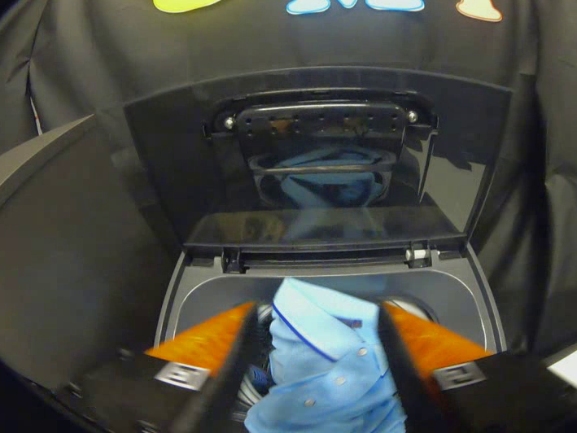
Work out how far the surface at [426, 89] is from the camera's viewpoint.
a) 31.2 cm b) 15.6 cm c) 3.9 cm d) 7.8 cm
b
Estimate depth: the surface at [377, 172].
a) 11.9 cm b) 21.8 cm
b
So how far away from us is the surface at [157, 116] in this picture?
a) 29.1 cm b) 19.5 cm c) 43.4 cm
b
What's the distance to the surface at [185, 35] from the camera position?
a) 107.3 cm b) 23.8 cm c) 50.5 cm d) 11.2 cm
c
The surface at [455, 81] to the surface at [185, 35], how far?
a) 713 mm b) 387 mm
a
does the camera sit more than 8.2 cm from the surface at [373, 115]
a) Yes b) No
a
